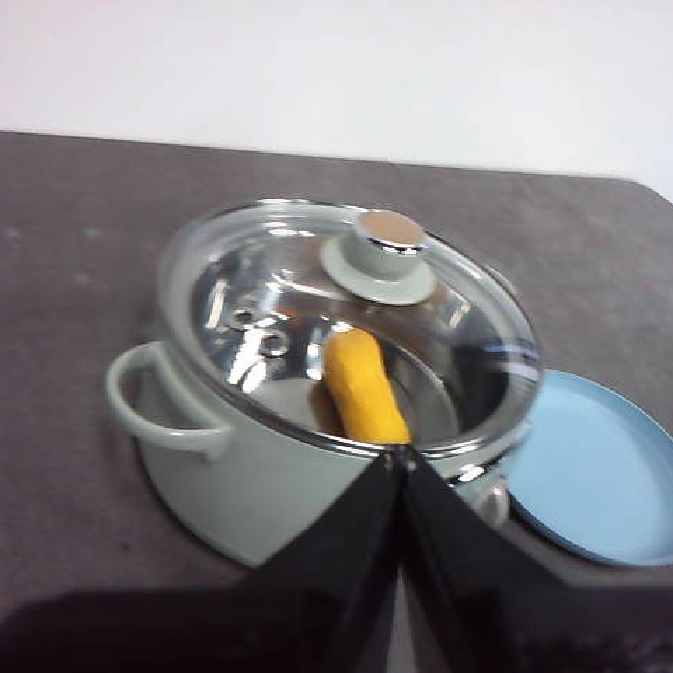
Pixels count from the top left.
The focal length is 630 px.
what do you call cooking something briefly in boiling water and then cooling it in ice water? blanching
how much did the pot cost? i can't tell the pot's price from a photo.
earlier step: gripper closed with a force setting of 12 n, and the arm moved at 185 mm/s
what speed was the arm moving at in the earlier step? the arm was moving at 185 mm/s.
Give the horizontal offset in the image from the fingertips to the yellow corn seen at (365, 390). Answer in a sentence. Lining my fingers up with the yellow corn seen at (365, 390) takes a sideways move of 2.2cm to the left.
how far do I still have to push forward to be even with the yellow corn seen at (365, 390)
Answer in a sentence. Along the gripper's pointing direction, the yellow corn seen at (365, 390) lies ahead of the fingertips by 26.6cm.
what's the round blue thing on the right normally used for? serving or holding food
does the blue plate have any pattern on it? no, it looks plain with no pattern.
